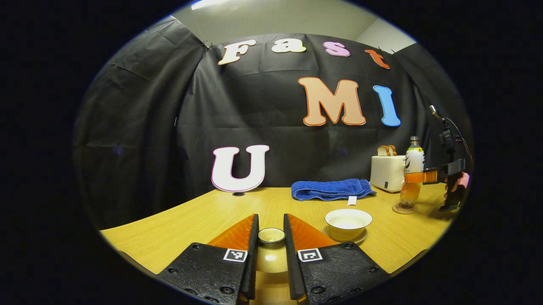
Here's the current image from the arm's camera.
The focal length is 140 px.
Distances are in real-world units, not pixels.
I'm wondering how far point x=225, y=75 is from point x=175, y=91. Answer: Around 37.7 centimeters, point to point.
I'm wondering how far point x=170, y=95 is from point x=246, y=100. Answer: Around 47.2 centimeters, point to point.
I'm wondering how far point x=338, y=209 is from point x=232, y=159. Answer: Around 60.1 centimeters, point to point.
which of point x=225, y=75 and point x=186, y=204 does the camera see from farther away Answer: Point x=225, y=75 is more distant.
